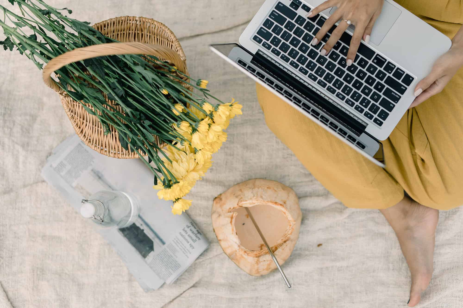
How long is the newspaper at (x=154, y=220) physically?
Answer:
341 mm
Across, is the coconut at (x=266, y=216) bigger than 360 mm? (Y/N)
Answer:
N
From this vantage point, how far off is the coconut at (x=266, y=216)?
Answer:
731 mm
